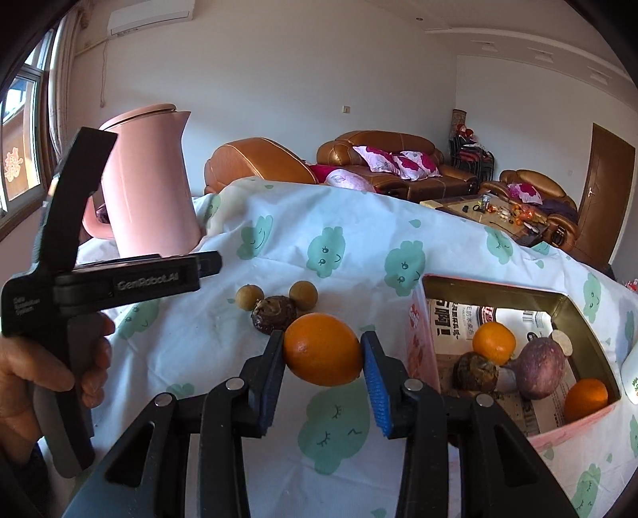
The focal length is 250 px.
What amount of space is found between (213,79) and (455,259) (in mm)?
2379

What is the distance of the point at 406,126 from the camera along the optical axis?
2.889m

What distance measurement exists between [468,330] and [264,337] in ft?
0.604

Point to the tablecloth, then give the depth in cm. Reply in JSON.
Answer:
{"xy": [223, 346], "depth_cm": 18.3}

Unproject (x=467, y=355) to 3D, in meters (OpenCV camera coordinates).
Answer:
(0.110, 0.061, 0.154)

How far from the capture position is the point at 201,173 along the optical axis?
192.6 cm

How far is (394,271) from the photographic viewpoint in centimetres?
25.7

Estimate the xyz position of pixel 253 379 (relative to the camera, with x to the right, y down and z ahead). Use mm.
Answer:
(-25, 38, 80)

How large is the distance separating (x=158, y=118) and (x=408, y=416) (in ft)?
1.150

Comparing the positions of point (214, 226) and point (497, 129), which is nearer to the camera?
point (214, 226)

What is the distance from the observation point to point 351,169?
6.876 feet

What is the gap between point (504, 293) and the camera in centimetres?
19.1

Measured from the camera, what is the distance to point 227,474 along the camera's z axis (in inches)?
1.59

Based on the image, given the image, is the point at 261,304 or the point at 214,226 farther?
the point at 214,226

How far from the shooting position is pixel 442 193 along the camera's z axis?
2395 mm

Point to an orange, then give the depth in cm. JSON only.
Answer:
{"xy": [322, 350], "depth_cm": 10.1}

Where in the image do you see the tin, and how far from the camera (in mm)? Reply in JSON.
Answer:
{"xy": [495, 287], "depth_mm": 189}

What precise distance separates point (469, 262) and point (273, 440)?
9.86 inches

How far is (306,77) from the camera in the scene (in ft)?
6.270

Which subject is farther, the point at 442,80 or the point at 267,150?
the point at 442,80
